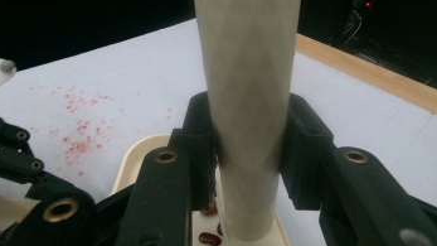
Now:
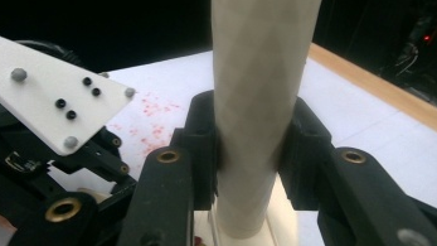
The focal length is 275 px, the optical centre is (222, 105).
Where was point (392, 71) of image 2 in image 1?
[340, 39]
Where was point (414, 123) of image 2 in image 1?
[354, 81]
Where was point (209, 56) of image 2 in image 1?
[143, 40]
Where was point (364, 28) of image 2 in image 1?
out of view
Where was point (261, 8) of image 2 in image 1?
moved
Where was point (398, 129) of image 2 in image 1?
[338, 89]
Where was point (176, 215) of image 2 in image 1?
on the gripper
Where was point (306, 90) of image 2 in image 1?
hidden
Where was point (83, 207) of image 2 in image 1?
on the gripper
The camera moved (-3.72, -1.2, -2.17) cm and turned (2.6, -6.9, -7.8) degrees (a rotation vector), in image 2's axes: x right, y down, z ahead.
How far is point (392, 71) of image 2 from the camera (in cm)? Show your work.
Same point in image 1: (340, 39)
Lens distortion: small
With the camera's turn undone = (340, 39) rotated by (-2.6, 6.9, 7.8) degrees = (388, 68)
Disparity in x = 388 - 392 = -4 px, too small to triangulate
Estimated depth ≈ 165.8 cm
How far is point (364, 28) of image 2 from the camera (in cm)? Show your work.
Same point in image 1: out of view, so can't triangulate
Estimated depth ≈ 138.5 cm
